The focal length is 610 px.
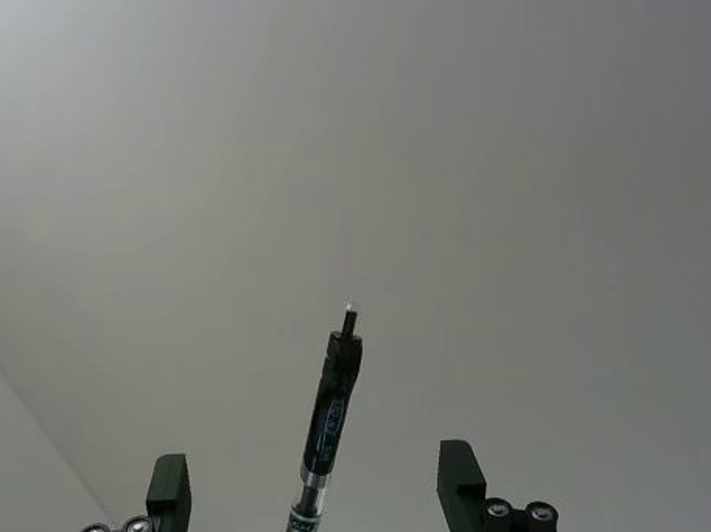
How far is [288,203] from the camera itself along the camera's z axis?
1.371 feet

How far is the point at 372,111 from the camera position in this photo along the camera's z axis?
14.13 inches

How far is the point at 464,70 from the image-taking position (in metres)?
0.33

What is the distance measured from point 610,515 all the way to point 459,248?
0.21 metres

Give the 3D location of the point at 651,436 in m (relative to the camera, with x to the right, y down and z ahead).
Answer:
(0.175, 0.102, 0.377)

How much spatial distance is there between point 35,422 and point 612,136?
0.81m

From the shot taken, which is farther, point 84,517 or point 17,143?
point 84,517

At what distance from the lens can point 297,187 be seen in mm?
408

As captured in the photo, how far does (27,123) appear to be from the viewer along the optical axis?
51.1 cm

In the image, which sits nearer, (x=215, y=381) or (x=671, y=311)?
(x=671, y=311)

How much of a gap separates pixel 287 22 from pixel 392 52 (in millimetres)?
67

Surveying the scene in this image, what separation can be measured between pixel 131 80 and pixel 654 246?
352 millimetres

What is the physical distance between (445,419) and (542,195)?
0.19 m

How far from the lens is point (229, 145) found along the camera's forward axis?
0.42 m

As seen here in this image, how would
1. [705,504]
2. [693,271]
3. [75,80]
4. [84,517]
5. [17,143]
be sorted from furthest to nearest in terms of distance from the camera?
[84,517] > [17,143] > [75,80] > [705,504] > [693,271]

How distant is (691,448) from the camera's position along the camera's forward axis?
1.209ft

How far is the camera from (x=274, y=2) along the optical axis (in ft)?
1.16

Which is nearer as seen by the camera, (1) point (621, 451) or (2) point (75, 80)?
(1) point (621, 451)

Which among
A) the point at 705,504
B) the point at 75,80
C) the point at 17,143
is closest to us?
the point at 705,504

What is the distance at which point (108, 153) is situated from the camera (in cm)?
48.0

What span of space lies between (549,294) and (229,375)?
0.30 meters

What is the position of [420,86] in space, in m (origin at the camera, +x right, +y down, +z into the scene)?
(0.035, -0.097, 0.339)

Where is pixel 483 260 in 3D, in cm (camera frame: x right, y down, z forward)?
(7.5, -0.3, 37.3)
